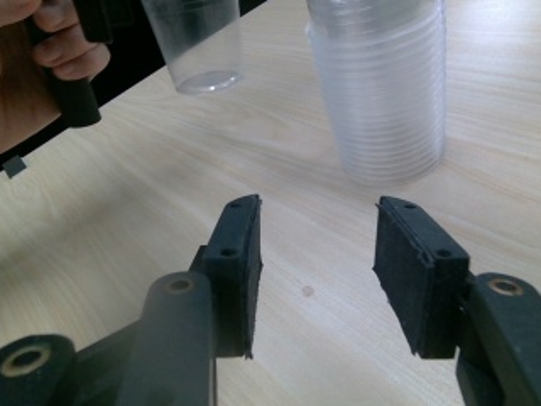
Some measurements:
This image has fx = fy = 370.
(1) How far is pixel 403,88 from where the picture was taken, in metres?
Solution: 0.184 metres
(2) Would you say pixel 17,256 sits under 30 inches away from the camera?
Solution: Yes
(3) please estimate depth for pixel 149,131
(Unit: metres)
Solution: 0.384 metres
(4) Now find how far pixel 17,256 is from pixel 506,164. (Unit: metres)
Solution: 0.359 metres
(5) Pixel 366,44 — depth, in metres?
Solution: 0.171 metres
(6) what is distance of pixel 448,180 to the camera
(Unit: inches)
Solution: 8.4 inches
